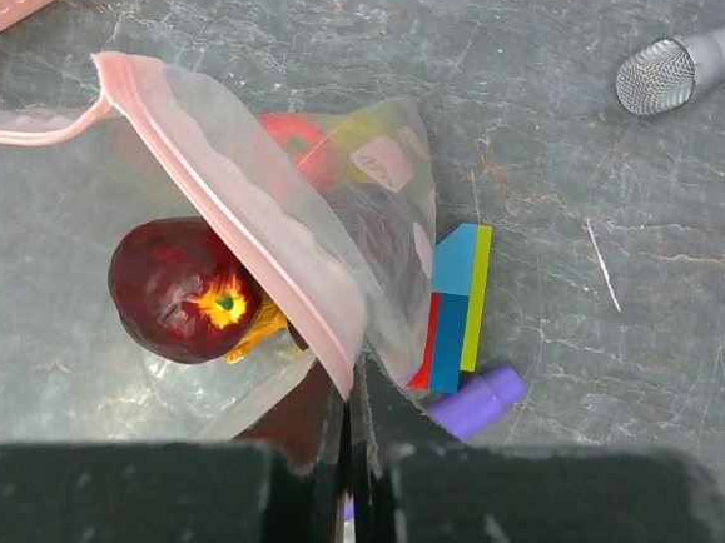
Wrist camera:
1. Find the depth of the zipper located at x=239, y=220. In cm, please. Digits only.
11.2
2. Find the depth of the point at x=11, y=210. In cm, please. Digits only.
39.7
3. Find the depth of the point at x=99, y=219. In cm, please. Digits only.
39.5
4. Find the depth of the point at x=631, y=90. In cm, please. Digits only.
37.1
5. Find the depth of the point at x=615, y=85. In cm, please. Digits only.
39.6
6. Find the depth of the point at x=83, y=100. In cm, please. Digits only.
40.3
